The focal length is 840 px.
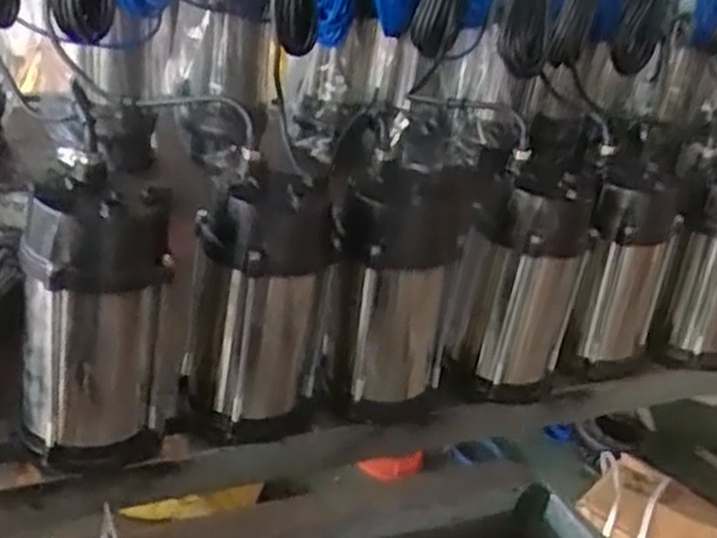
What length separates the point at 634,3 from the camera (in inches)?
51.86

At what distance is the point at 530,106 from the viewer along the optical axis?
63.53 inches

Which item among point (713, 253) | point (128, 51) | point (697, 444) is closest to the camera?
point (713, 253)

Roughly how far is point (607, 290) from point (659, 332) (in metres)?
0.130

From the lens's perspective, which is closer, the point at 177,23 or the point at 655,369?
the point at 655,369

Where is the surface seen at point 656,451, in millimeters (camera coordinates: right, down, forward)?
(897, 550, 2524)

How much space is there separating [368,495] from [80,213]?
37.8cm

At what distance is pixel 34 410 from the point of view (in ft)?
2.521

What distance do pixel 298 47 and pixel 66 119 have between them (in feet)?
1.766

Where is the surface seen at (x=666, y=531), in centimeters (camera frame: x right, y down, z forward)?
(59.1, 50.3, 160.8)

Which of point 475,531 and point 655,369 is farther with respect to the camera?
point 655,369

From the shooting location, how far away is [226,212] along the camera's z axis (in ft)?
2.519

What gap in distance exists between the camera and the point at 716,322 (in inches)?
44.09

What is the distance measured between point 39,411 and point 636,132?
132.8cm

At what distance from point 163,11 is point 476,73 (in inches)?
22.48

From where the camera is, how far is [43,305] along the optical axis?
71.3 cm

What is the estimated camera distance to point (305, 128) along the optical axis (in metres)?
1.685

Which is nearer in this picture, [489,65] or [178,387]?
[178,387]

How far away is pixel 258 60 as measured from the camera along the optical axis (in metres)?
1.507

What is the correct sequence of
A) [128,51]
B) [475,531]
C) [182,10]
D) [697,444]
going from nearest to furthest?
[475,531], [128,51], [182,10], [697,444]

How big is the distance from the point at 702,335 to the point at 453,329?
36.8 cm

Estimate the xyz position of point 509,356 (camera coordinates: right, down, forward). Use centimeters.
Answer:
(17.9, 10.3, 99.3)

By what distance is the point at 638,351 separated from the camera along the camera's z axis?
1.087m
